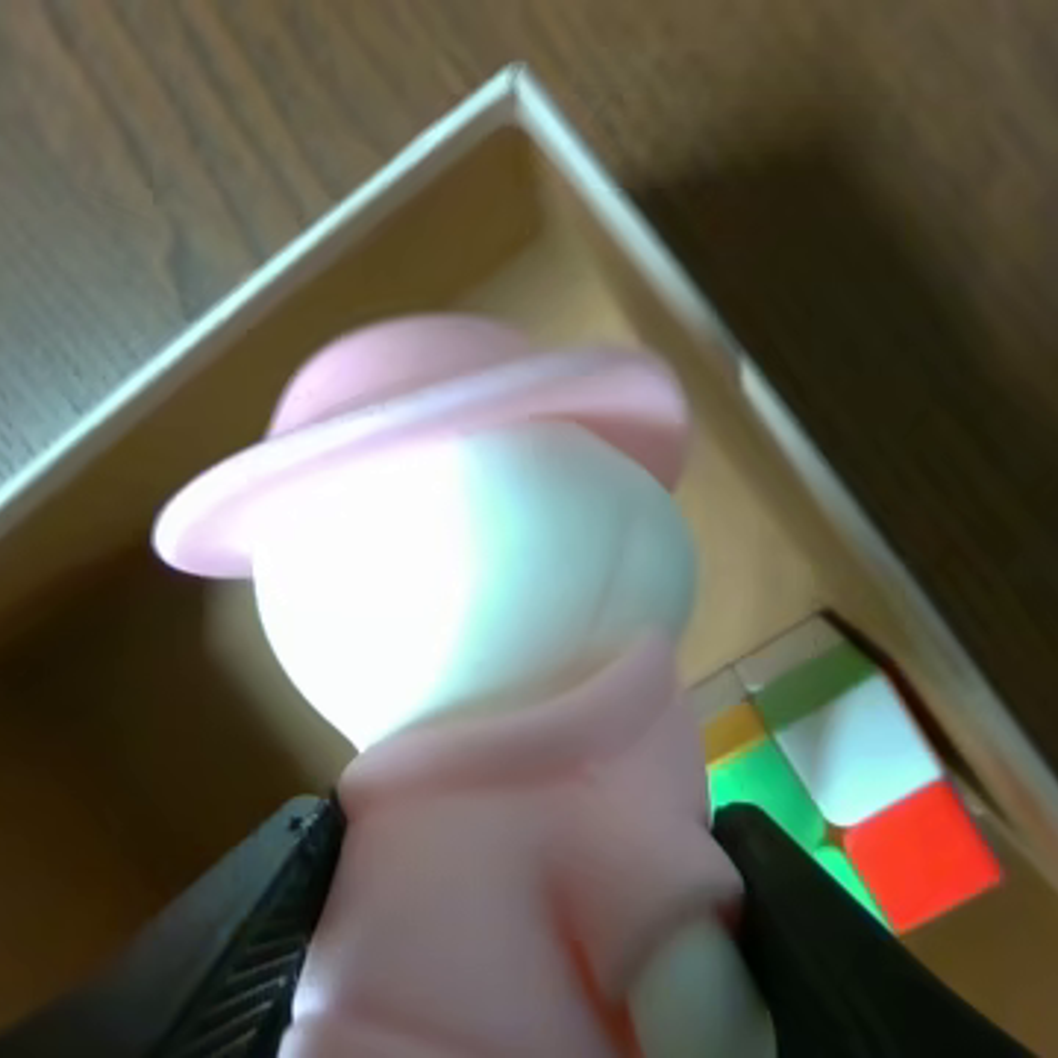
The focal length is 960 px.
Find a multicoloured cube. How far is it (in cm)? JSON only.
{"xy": [818, 750], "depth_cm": 18.8}
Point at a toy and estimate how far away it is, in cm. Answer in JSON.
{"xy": [448, 518], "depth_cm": 10.3}
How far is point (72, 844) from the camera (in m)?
0.234
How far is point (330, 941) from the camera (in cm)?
8.4
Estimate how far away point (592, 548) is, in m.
0.105
